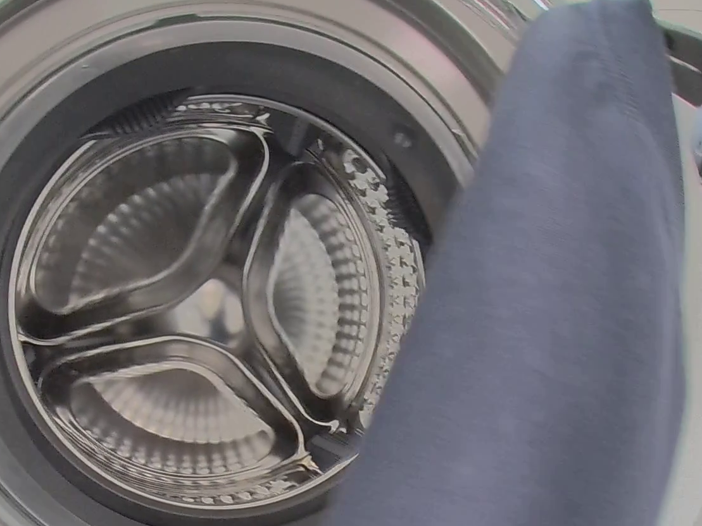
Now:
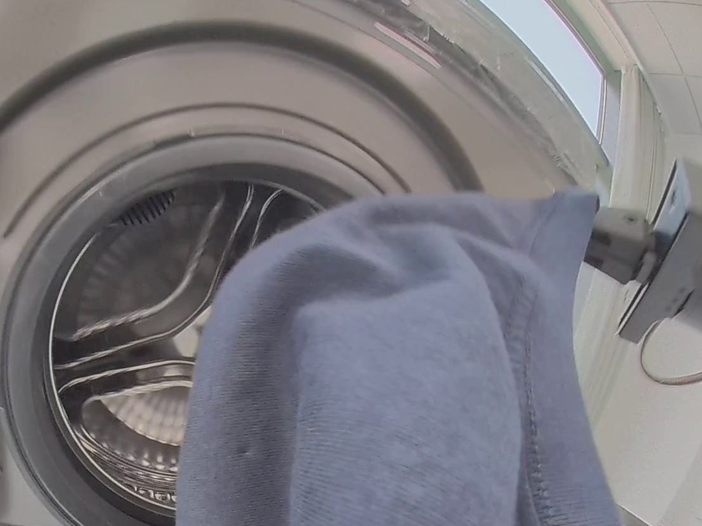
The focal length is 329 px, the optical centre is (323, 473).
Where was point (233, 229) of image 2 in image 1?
[245, 199]
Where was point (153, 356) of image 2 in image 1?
[151, 332]
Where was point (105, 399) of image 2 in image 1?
[96, 381]
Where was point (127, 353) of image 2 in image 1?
[123, 327]
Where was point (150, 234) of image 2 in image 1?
[156, 201]
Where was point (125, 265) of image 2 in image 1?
[127, 232]
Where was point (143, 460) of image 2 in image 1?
[139, 457]
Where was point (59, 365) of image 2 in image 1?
[45, 337]
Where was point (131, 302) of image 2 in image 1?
[131, 271]
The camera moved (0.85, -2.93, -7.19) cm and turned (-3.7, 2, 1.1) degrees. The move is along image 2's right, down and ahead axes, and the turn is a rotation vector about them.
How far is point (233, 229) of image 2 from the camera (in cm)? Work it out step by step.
Same point in image 1: (245, 199)
Lens distortion: too large to triangulate
Depth by eye: about 37.2 cm
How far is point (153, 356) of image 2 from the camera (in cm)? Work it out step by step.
Same point in image 1: (151, 332)
Lens distortion: too large to triangulate
Depth by eye: about 41.0 cm
